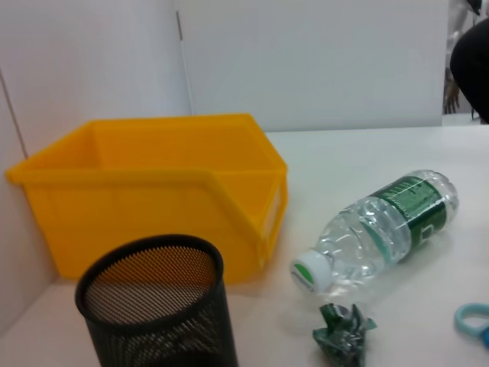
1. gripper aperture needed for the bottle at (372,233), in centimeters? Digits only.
5.7
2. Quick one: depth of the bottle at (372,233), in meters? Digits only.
0.368
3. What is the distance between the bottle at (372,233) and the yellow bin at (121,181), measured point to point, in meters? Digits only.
0.203
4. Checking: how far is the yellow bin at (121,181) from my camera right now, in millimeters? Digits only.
372
